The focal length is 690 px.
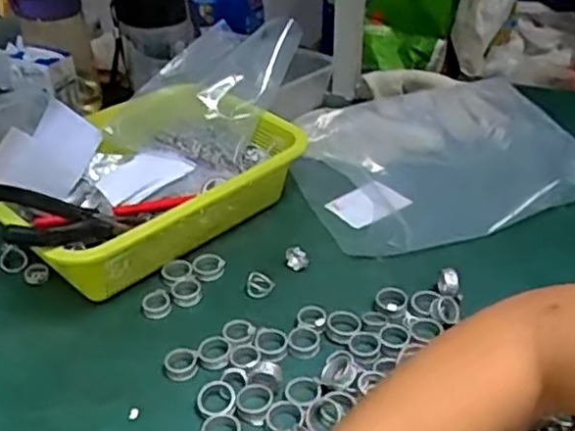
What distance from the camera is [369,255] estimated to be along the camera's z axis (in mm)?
610

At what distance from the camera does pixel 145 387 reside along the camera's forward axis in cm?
49.6

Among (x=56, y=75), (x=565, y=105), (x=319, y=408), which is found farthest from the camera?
(x=565, y=105)

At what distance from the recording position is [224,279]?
1.944 feet

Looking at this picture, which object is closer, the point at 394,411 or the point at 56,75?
the point at 394,411

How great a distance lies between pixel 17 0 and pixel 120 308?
40.1 cm

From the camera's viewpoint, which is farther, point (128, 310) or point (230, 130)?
point (230, 130)

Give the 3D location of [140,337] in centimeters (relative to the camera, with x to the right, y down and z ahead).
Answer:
(-11.3, 9.4, 53.4)

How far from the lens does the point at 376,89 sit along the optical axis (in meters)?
0.831

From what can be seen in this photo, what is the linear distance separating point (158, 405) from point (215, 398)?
4.1cm

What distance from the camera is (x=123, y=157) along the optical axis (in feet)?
2.231

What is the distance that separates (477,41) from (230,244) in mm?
1280

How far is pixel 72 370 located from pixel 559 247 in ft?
1.403

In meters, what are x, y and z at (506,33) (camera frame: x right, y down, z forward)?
(0.549, -0.455, 1.694)

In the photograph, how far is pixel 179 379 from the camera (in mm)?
504

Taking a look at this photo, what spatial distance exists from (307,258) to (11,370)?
0.250 metres

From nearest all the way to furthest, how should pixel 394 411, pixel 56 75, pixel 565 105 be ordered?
pixel 394 411 < pixel 56 75 < pixel 565 105

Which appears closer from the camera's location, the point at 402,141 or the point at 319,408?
the point at 319,408

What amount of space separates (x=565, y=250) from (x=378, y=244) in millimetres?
171

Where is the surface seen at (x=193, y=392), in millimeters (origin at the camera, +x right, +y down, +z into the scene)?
(-67, 127, 496)

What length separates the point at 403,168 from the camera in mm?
717

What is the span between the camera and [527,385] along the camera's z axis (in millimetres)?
340

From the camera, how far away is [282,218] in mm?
660
